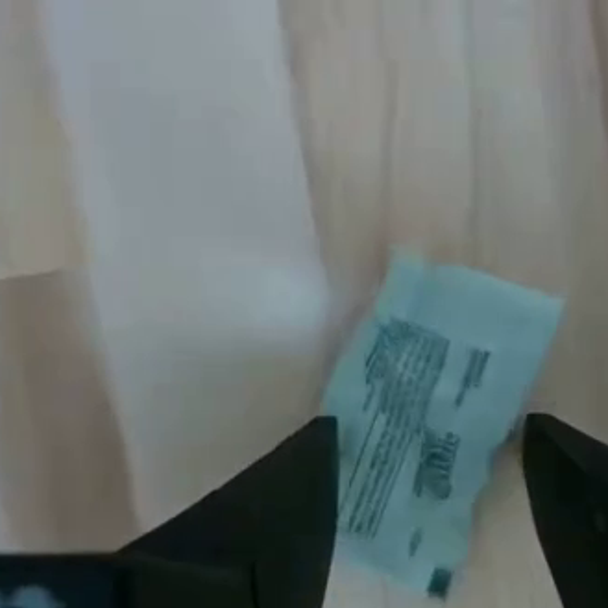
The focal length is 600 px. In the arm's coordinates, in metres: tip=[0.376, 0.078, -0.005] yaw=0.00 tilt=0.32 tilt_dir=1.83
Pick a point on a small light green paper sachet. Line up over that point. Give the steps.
Small light green paper sachet: at (433, 435)
Where the gripper would land: (438, 442)
Error right in the image ≈ 0.000 m
Error up in the image ≈ 0.001 m
Image right, in the arm's axes = (cos(yaw), sin(yaw)) = (cos(0.00), sin(0.00)) = (1.000, 0.000)
Image up, in the arm's axes = (-sin(yaw), cos(yaw)) = (0.000, 1.000)
Move = error right × image right + error up × image up = 0.000 × (1.000, 0.000) + 0.001 × (0.000, 1.000) = (0.000, 0.001) m
Goal = tip + move = (0.376, 0.078) + (0.000, 0.001) = (0.376, 0.079) m
Distance to move = √(0.000² + 0.001²) = 0.001 m
Already lined up (within 0.02 m)? 0.001 < 0.02, so yes
